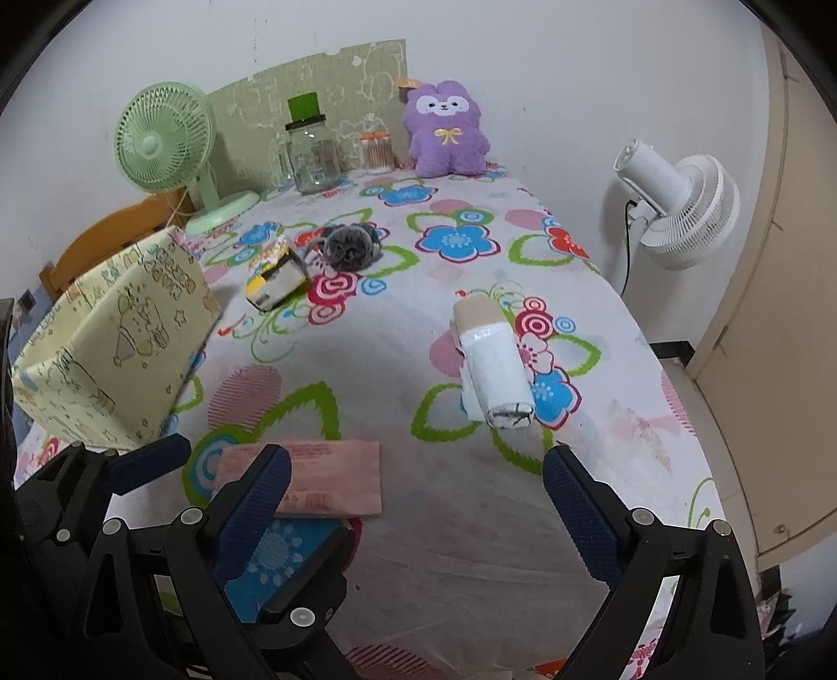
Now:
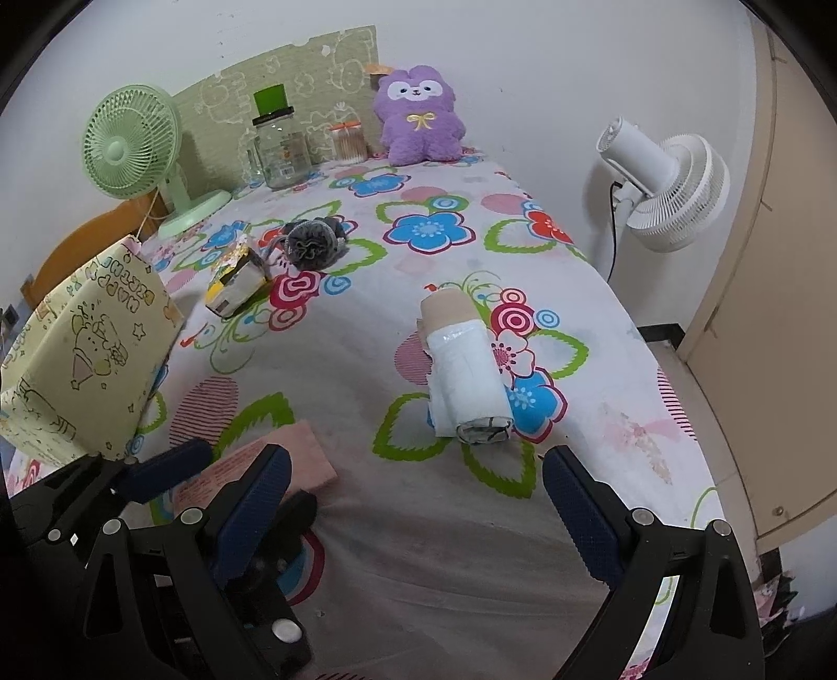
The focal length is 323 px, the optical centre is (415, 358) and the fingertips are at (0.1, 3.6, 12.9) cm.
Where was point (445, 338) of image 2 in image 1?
[476, 337]
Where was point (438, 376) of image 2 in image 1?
[469, 369]
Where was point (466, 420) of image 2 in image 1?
[496, 405]
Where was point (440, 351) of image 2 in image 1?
[472, 348]
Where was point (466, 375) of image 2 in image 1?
[495, 368]
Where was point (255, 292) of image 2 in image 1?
[295, 288]
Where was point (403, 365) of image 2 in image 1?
[437, 359]
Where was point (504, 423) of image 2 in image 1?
[528, 409]
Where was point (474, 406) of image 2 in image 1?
[503, 394]
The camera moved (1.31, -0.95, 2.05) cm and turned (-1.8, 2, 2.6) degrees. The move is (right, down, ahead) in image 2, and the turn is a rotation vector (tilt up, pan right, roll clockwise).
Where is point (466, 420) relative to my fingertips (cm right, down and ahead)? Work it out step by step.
In image 1: (496, 405)
Lens distortion: small
Corrected for the turn = (496, 405) rotated by (1.8, -2, -2.6) degrees = (486, 391)
Parallax in y = 391 - 420 = -29 px
Pixels from centre = 391 - 358 = 33 px
Depth = (focal length × move down - pixels from centre × move ahead) / parallax = (323 × (-0.95) - 33 × 2.05) / (-29) = (-306.85 - 67.65) / (-29) = -374.5 / (-29) = 12.9 cm
Right of the camera = (x - centre x) × depth / focal length = (466 - 415) × 12.9 / 323 = 2.0 cm
Down from the camera = (y - centre y) × depth / focal length = (420 - 358) × 12.9 / 323 = 2.5 cm
From the fingertips = (right, down, depth) - fingertips = (2.0, 2.5, 12.9) - (0.1, 3.6, 12.9) = (1.9, -1.1, 0.0) cm
Between the fingers? maybe
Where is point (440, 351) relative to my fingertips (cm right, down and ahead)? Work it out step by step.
In image 1: (472, 348)
Lens distortion: small
Corrected for the turn = (472, 348) rotated by (1.8, -2, -2.6) degrees = (460, 336)
Parallax in x = 460 - 440 = 20 px
Pixels from centre = 460 - 415 = 45 px
Depth = (focal length × move right - pixels from centre × move ahead) / parallax = (323 × 1.31 - 45 × 2.05) / 20 = (423.13 - 92.25) / 20 = 330.88 / 20 = 16.5 cm
Right of the camera = (x - centre x) × depth / focal length = (440 - 415) × 16.5 / 323 = 1.3 cm
Down from the camera = (y - centre y) × depth / focal length = (351 - 358) × 16.5 / 323 = -0.4 cm
From the fingertips = (right, down, depth) - fingertips = (1.3, -0.4, 16.5) - (0.1, 3.6, 12.9) = (1.2, -4.0, 3.6) cm
Between the fingers? no
